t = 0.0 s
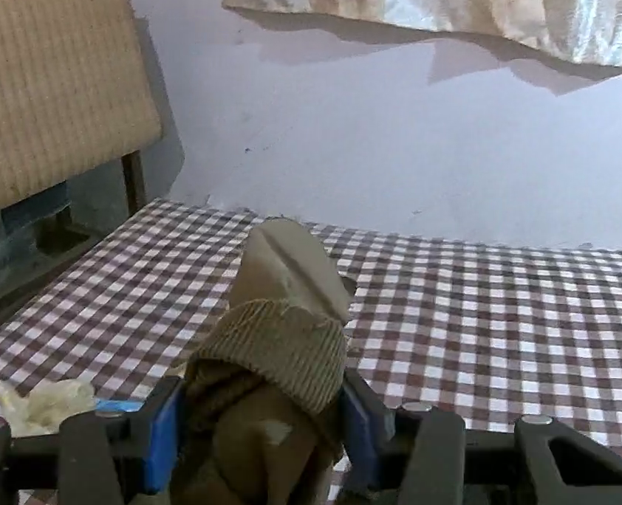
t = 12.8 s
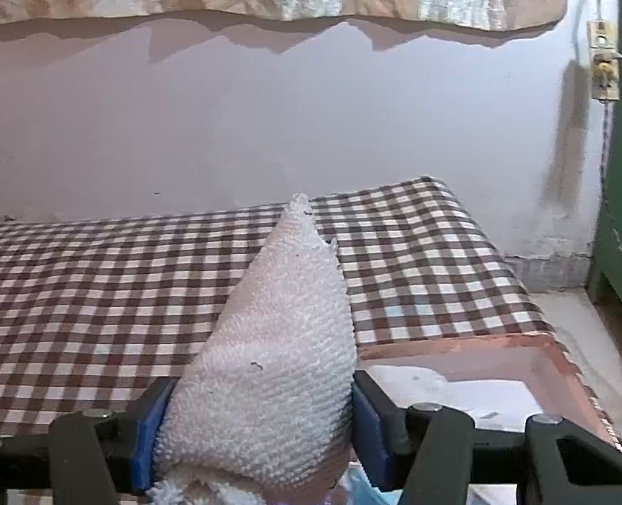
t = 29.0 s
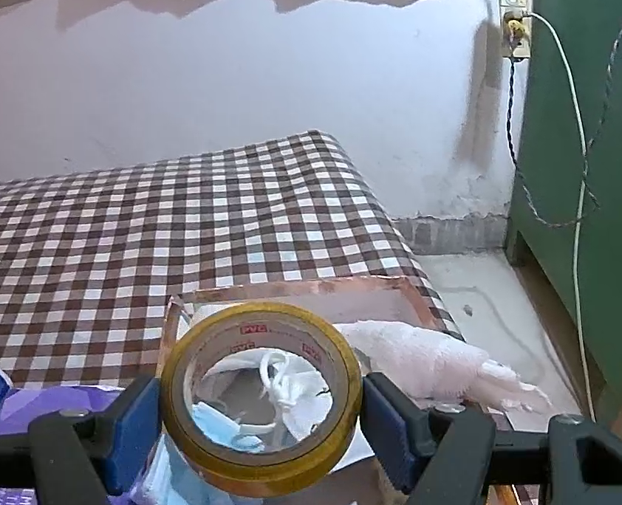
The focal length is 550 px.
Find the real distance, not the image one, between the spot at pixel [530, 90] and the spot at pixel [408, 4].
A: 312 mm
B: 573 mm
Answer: A
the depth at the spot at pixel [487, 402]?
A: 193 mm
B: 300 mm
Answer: B
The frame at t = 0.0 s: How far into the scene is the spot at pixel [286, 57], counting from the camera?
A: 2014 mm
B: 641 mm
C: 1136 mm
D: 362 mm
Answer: C
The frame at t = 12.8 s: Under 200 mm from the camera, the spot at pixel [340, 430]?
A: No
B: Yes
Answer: B
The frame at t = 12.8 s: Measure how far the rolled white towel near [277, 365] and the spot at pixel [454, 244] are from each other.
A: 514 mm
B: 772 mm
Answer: A
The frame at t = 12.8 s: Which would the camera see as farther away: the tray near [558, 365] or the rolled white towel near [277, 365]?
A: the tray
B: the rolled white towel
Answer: A
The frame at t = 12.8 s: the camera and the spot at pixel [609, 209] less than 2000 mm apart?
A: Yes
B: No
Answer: A
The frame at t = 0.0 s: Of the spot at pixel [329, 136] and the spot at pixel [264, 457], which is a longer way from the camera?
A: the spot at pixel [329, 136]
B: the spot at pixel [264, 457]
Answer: A
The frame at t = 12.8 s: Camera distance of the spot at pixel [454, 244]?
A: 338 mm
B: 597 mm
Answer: B
